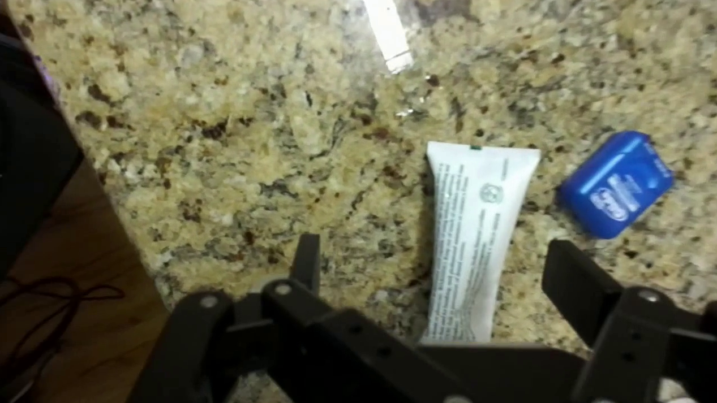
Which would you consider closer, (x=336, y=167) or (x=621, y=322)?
(x=621, y=322)

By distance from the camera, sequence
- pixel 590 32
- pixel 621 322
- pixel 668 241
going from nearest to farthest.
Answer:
pixel 621 322 → pixel 590 32 → pixel 668 241

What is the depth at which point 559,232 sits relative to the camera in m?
0.237

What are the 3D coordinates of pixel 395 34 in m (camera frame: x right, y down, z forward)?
(0.018, -0.082, 0.205)

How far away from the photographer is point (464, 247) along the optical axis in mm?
197

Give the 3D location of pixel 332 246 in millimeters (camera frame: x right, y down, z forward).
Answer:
(-14, 24, 218)

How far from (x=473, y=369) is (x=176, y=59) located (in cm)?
18.2

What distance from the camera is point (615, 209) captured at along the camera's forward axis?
221mm

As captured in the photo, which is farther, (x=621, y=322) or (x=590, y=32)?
(x=590, y=32)

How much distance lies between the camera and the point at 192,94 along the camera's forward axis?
19.6 centimetres

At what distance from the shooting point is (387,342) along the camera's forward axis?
0.286 ft

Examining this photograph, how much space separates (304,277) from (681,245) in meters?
0.249

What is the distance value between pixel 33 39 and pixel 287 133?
11.6 centimetres

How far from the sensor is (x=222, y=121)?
20.0 centimetres

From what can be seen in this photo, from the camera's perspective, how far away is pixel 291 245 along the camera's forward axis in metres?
0.215

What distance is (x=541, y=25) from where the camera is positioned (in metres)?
0.216

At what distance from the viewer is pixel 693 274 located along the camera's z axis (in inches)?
10.18

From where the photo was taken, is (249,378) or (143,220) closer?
(143,220)

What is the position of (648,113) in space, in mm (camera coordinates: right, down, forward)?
(163, -49, 234)

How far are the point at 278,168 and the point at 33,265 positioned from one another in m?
1.062

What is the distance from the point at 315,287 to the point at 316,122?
10.3cm

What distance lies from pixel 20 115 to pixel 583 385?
362 millimetres

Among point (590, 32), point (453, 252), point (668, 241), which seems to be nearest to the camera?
point (453, 252)
